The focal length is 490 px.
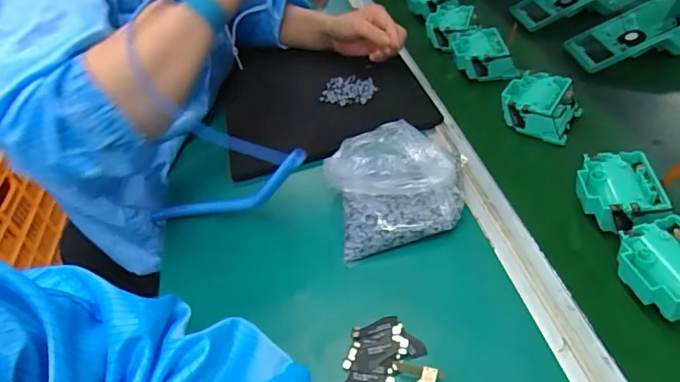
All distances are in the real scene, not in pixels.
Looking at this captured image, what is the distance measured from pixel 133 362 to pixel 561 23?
0.729 metres

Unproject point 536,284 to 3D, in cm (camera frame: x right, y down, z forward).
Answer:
(16.4, 7.8, 39.5)

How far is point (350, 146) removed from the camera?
525mm

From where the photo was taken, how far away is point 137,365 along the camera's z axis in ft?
0.968

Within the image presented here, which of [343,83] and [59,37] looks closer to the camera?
[59,37]

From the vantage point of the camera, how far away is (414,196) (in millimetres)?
460

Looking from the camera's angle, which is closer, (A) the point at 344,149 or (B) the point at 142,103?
(B) the point at 142,103

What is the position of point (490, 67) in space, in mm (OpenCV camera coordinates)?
(198, -161, 626)

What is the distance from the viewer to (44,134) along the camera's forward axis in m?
0.371

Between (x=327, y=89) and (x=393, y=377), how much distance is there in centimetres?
40.6

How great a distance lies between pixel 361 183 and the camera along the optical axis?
0.459 metres

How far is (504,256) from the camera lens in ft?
1.395

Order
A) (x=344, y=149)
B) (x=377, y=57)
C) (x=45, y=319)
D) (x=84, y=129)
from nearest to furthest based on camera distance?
(x=45, y=319), (x=84, y=129), (x=344, y=149), (x=377, y=57)

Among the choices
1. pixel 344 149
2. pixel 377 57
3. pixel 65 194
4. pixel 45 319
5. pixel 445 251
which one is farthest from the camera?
pixel 377 57

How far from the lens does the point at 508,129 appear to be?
1.858 feet

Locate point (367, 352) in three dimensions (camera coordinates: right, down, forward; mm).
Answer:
(22, 123, 375)

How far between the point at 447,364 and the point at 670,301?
0.169 meters

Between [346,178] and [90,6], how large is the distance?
0.837ft

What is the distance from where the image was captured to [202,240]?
533mm

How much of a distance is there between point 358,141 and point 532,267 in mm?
221

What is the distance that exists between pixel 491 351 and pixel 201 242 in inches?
12.47

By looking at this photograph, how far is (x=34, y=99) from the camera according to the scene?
0.372 meters

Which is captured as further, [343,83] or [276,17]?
[276,17]
